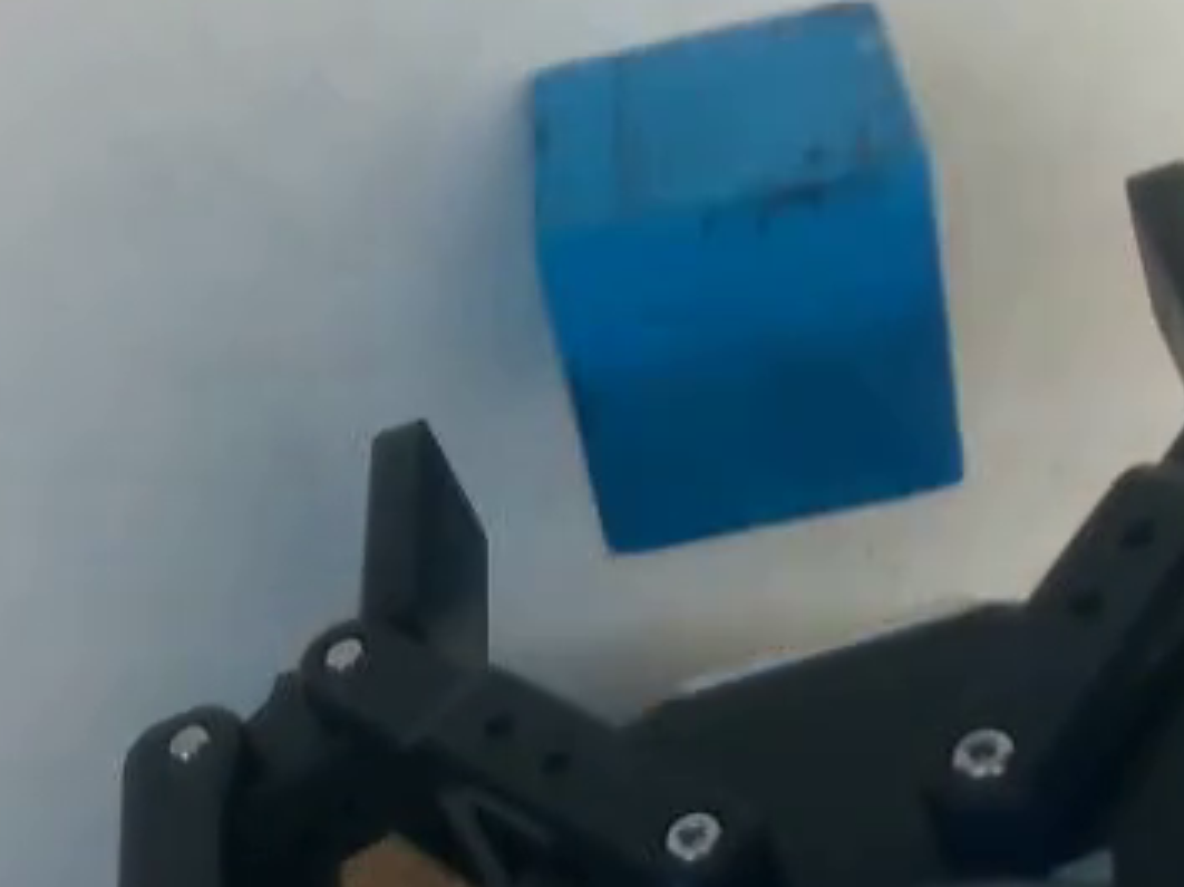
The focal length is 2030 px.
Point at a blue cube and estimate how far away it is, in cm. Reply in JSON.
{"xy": [730, 175], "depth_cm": 24.6}
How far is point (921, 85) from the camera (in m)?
0.287
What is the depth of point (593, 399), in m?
0.256
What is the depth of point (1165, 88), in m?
0.288
